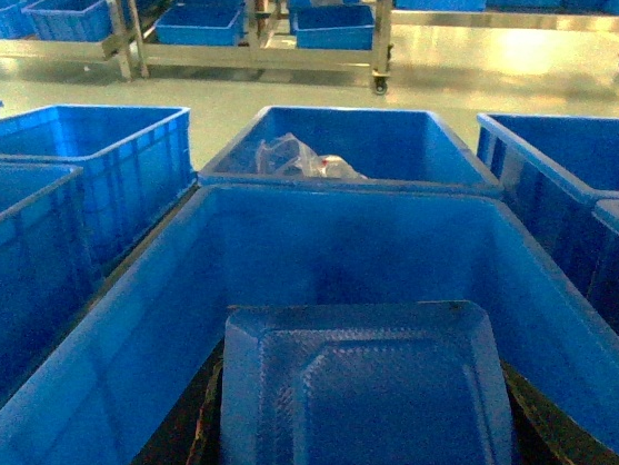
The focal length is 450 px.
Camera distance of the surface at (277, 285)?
Around 53.3 cm
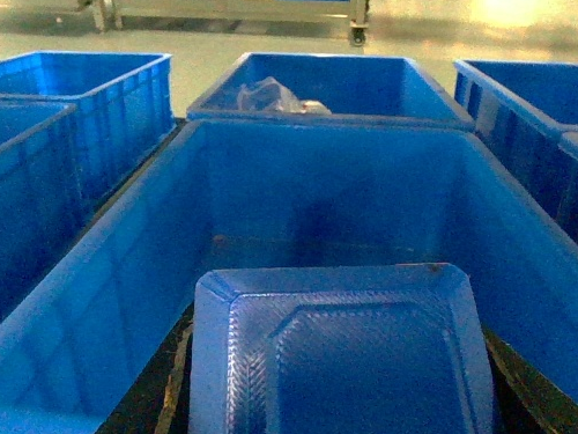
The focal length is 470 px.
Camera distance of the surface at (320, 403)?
Around 6.4 cm
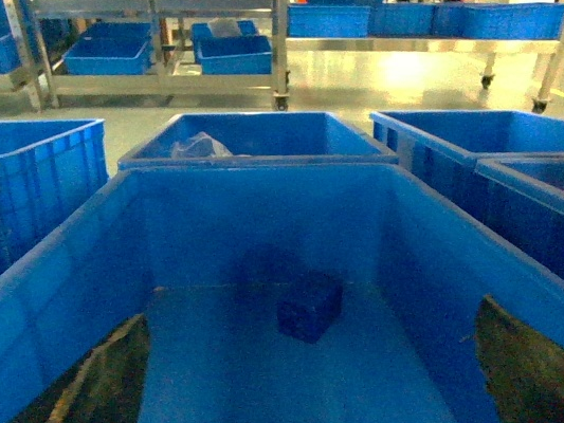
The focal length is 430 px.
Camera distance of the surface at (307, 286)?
Around 45.1 cm
